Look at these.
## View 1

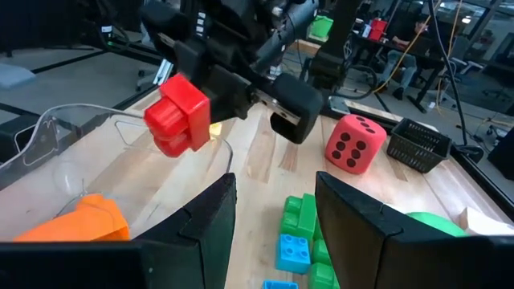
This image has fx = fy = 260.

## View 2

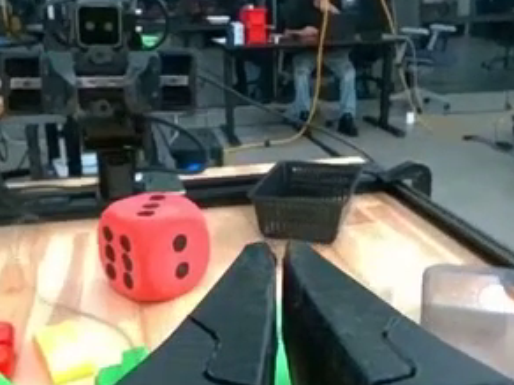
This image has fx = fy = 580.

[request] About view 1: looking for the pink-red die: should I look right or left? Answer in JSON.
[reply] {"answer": "right"}
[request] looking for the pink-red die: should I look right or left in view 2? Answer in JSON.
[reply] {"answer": "left"}
